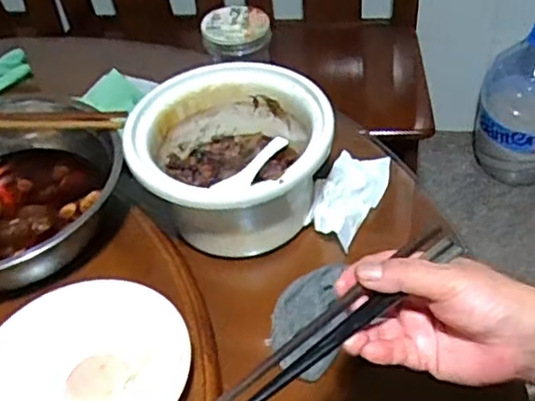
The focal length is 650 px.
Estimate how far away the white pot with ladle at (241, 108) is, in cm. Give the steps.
Endpoints: (121, 138), (334, 138)
Real span ~ 23.0 cm
Span in the image = 334 - 121 = 213 px
Distance from the camera = focal length * real span / span in the image = 650 * 23.0 / 213 = 70.2 cm
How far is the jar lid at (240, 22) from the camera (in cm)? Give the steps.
Endpoints: (200, 29), (270, 22)
Real span ~ 8.7 cm
Span in the image = sqrt((270 - 200)**2 + (29 - 22)**2) = 70 px
Distance from the camera = focal length * real span / span in the image = 650 * 8.7 / 70 = 80.8 cm
